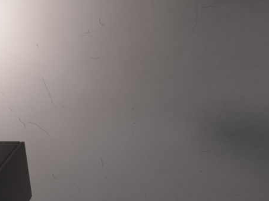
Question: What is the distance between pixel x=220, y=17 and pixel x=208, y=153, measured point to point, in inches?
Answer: Estimated: 2.9 inches.

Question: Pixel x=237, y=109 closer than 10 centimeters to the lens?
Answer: no

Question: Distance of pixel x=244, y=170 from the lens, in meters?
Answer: I'd estimate 0.171 meters.

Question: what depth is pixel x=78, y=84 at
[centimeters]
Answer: Pixel x=78, y=84 sits about 15.3 centimeters away.

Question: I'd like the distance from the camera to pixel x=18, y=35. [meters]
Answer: Pixel x=18, y=35 sits about 0.145 meters away.

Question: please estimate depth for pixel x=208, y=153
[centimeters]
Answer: Roughly 16.7 centimeters from the viewpoint.

